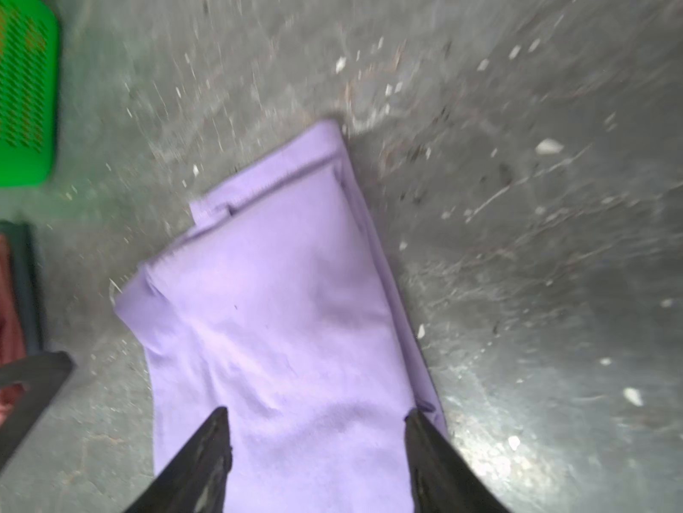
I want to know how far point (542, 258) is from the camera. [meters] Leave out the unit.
0.142
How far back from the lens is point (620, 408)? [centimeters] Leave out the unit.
13.2
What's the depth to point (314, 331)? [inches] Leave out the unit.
6.5
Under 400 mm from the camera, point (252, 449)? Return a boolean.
true
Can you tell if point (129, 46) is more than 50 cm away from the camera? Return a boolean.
false
